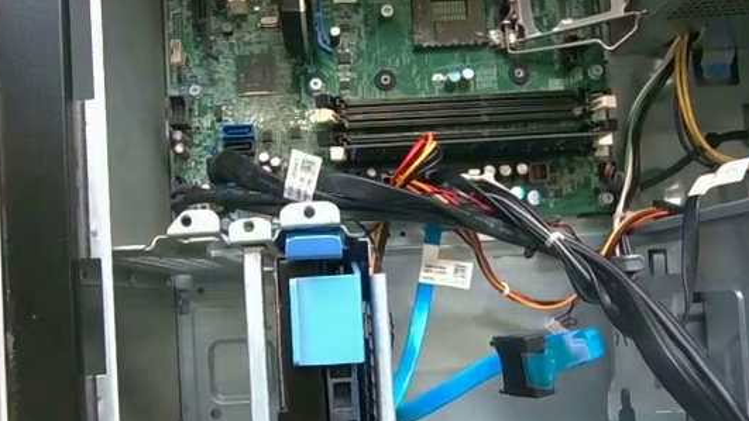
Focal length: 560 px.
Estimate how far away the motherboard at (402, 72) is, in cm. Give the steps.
True size ≈ 24.5 cm
Endpoints: (167, 72), (605, 72)
Apparent size = 605 - 167 = 438 px
Distance = focal length × true size / apparent size = 560 × 24.5 / 438 = 31.3 cm
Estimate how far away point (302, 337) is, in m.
0.17
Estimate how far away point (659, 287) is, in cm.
26.9
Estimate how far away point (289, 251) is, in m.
0.16
